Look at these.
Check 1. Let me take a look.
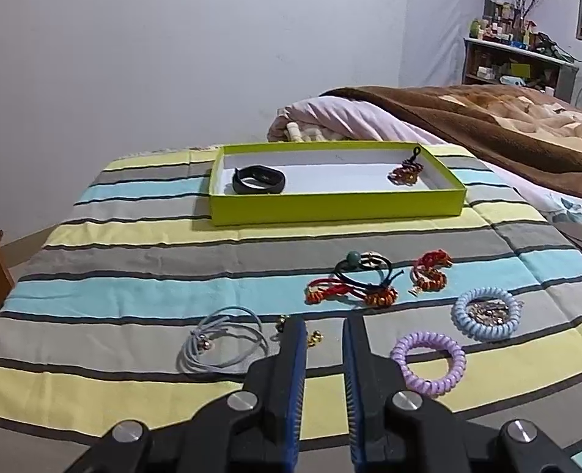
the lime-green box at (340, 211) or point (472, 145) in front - the lime-green box at (340, 211)
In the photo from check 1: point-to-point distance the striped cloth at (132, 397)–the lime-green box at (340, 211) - 0.26 metres
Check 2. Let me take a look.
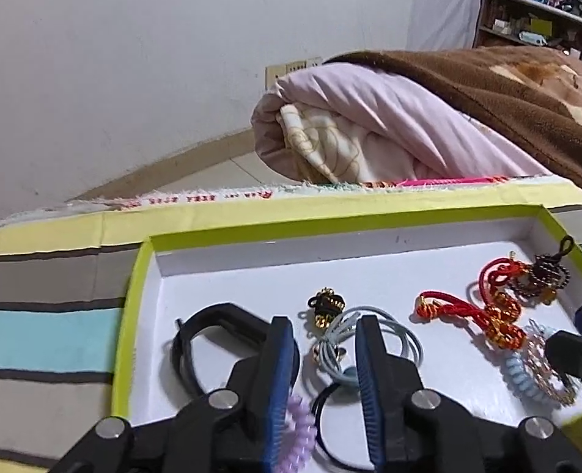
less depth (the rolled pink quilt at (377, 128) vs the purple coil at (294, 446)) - the purple coil
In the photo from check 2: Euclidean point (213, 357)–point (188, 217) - 0.12 metres
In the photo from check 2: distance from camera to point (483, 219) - 0.24 metres
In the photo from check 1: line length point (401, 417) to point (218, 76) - 1.46 metres
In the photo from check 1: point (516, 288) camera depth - 0.29 metres
